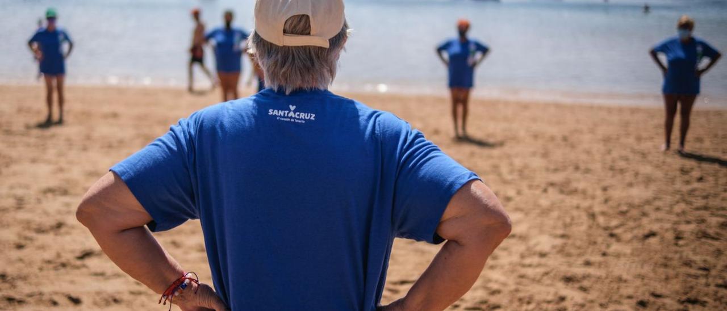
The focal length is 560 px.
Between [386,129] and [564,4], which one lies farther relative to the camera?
[564,4]

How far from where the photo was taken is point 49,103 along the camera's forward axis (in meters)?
10.4

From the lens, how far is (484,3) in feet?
222

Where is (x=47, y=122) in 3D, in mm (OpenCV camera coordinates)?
(-5789, -609, 10312)

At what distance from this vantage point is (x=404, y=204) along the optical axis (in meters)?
1.41

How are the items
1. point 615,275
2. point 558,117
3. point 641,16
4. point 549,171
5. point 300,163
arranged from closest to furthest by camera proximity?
point 300,163 < point 615,275 < point 549,171 < point 558,117 < point 641,16

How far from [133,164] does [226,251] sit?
0.33m

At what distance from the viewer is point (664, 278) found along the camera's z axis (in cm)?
469

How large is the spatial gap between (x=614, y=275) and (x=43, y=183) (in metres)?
6.41

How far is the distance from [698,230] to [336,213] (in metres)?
5.52

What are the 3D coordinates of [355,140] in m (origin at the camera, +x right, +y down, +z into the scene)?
(-0.02, -0.04, 1.40)

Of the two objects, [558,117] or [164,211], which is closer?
[164,211]

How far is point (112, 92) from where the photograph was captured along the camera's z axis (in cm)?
1454

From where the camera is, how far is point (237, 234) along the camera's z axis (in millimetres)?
1437

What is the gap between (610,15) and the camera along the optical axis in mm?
45281

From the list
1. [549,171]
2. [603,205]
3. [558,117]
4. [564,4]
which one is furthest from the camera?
[564,4]

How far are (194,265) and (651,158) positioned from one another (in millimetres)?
6997

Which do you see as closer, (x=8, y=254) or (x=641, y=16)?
(x=8, y=254)

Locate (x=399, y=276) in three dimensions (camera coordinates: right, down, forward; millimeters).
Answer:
(309, 1032, 4816)

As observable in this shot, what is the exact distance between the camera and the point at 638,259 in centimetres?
507

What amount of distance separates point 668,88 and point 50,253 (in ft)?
28.2

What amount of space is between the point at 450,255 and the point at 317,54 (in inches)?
24.4

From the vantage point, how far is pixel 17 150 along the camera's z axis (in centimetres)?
833
